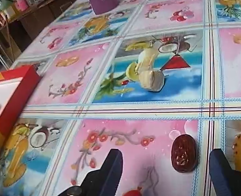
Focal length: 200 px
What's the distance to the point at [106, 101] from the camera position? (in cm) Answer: 22.4 cm.
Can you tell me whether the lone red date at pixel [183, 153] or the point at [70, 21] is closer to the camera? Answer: The lone red date at pixel [183, 153].
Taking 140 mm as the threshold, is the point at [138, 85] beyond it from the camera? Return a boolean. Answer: True
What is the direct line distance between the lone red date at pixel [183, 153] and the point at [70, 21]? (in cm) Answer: 48.7 cm.
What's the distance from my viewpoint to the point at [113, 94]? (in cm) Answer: 22.9 cm.
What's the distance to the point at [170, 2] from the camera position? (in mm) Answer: 366 mm.
